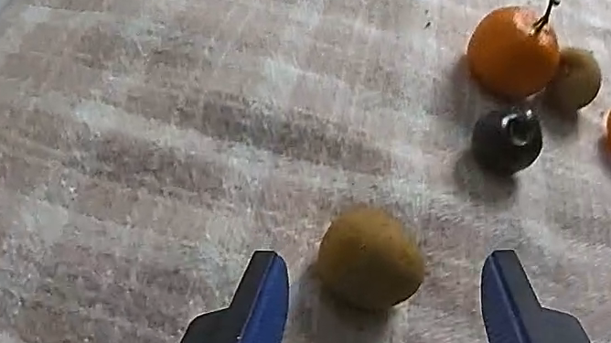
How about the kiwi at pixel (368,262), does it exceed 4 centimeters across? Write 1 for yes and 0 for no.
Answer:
0
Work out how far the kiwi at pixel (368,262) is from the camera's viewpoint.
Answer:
5.3 inches
